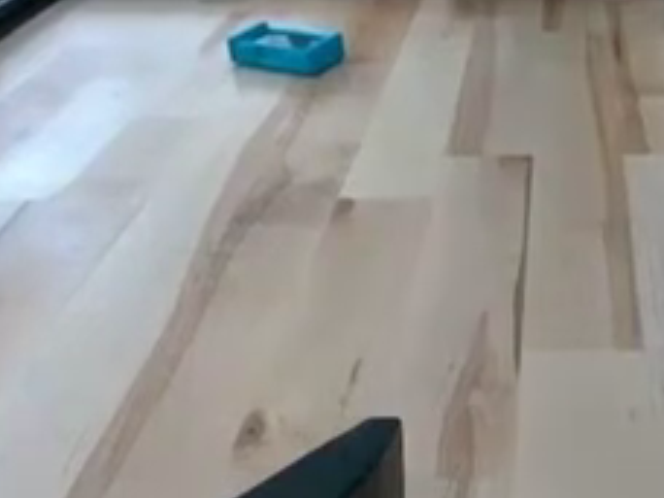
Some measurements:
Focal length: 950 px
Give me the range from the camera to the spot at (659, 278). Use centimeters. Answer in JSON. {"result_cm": 35.6}
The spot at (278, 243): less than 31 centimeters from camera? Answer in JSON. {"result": false}
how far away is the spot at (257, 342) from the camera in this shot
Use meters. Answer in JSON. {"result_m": 0.357}
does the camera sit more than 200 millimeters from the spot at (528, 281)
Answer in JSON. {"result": true}
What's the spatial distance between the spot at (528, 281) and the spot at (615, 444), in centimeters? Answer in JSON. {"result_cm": 10.0}
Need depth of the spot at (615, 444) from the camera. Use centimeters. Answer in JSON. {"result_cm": 28.0}
